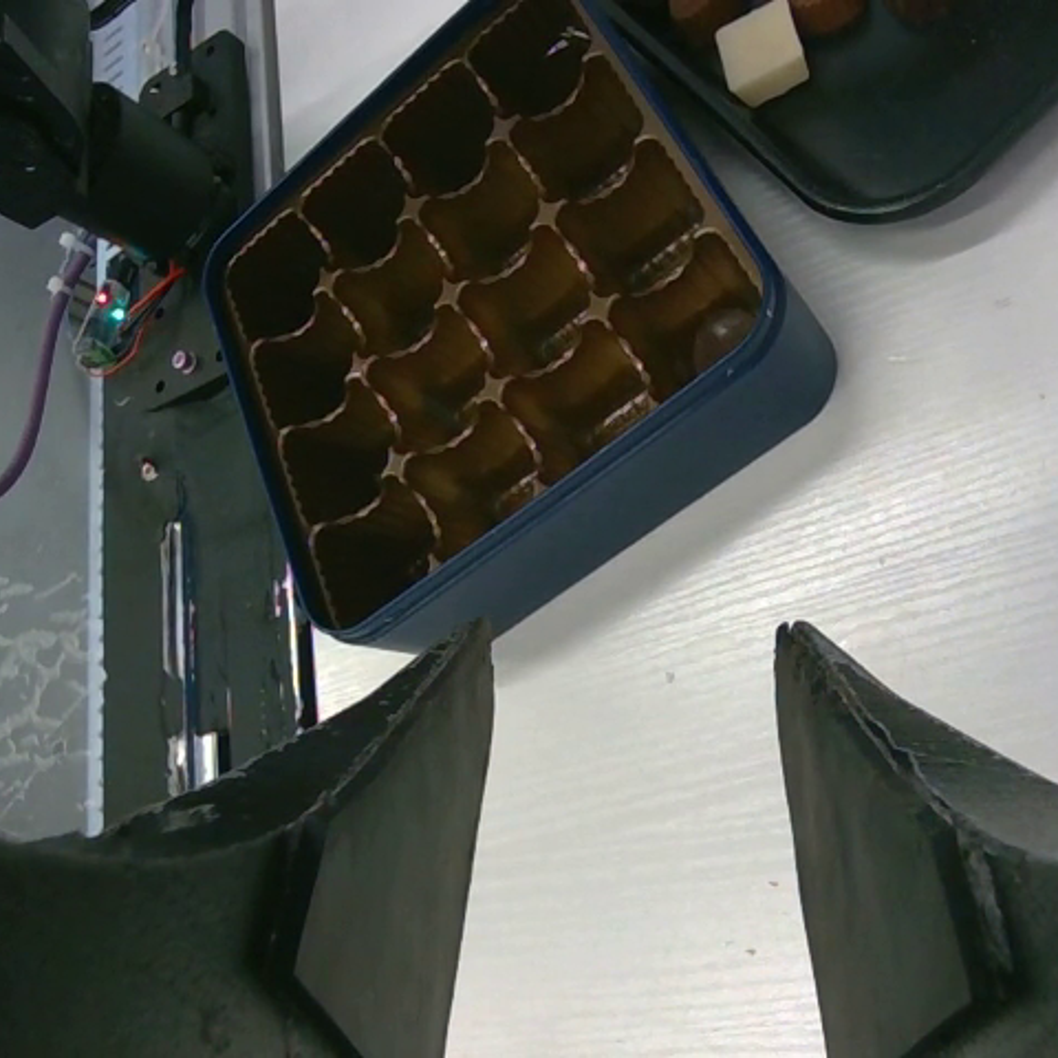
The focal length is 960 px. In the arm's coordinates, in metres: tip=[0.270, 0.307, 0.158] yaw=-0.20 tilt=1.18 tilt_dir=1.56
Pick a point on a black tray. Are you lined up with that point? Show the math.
Black tray: at (882, 137)
Spot straight below the gripper: (850, 704)
Error right in the picture: about 0.022 m
Error up in the picture: about 0.184 m
Picture right, in the arm's axes = (cos(yaw), sin(yaw)) = (cos(-0.20), sin(-0.20)) = (0.980, -0.199)
Picture up, in the arm's axes = (-sin(yaw), cos(yaw)) = (0.199, 0.980)
Move = error right * picture right + error up * picture up = 0.022 * (0.980, -0.199) + 0.184 * (0.199, 0.980) = (0.058, 0.176) m
Goal = tip + move = (0.270, 0.307) + (0.058, 0.176) = (0.328, 0.483) m
Distance to move = sqrt(0.058^2 + 0.176^2) = 0.185 m
Lined up (within 0.02 m)? 0.185 >= 0.02, so no
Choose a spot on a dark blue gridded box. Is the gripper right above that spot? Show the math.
Dark blue gridded box: at (525, 342)
Spot straight below the gripper: (850, 704)
Error right in the picture: about -0.099 m
Error up in the picture: about 0.124 m
Picture right, in the arm's axes = (cos(yaw), sin(yaw)) = (cos(-0.20), sin(-0.20)) = (0.980, -0.199)
Picture up, in the arm's axes = (-sin(yaw), cos(yaw)) = (0.199, 0.980)
Move = error right * picture right + error up * picture up = -0.099 * (0.980, -0.199) + 0.124 * (0.199, 0.980) = (-0.072, 0.141) m
Goal = tip + move = (0.270, 0.307) + (-0.072, 0.141) = (0.198, 0.448) m
Distance to move = sqrt((-0.072)^2 + 0.141^2) = 0.158 m
Lined up (within 0.02 m)? 0.158 >= 0.02, so no
